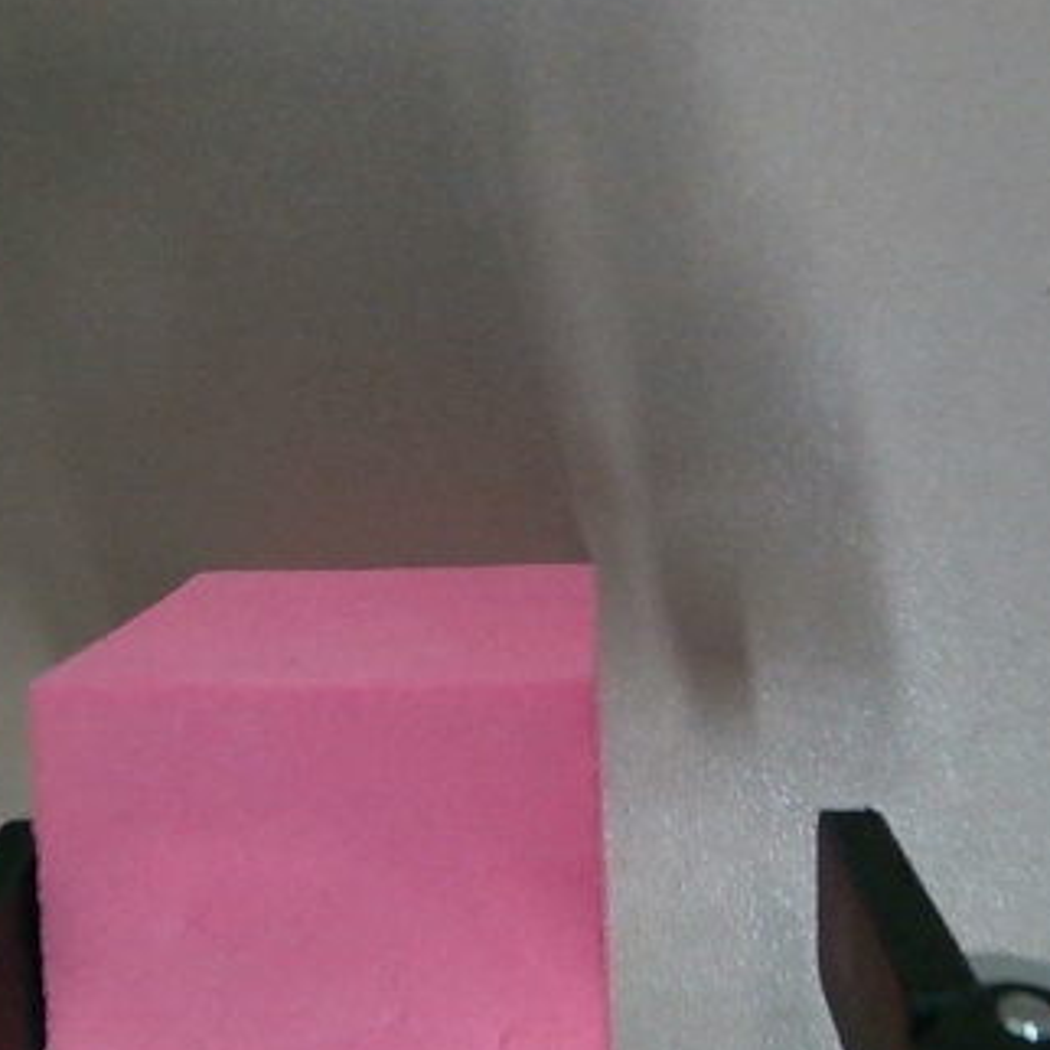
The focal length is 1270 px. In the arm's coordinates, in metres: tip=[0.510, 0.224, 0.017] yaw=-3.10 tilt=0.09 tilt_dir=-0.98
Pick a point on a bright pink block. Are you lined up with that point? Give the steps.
Bright pink block: pixel (321, 859)
Where the gripper would land: (449, 829)
Gap right in the picture: about -0.008 m
Gap up in the picture: about 0.013 m, ignoring height (the point only appears below the landing spot because of the viewpoint)
Picture right, in the arm's axes = (cos(yaw), sin(yaw)) = (cos(-3.10), sin(-3.10)) = (-0.999, -0.042)
Picture up, in the arm's axes = (-sin(yaw), cos(yaw)) = (0.042, -0.999)
Move = gap right * picture right + gap up * picture up = -0.008 * (-0.999, -0.042) + 0.013 * (0.042, -0.999) = (0.009, -0.013) m
New position = tip + move = (0.510, 0.224) + (0.009, -0.013) = (0.519, 0.211) m
Length of the move = sqrt(0.009^2 + (-0.013)^2) = 0.016 m
Lined up (within 0.02 m)? 0.016 < 0.02, so yes
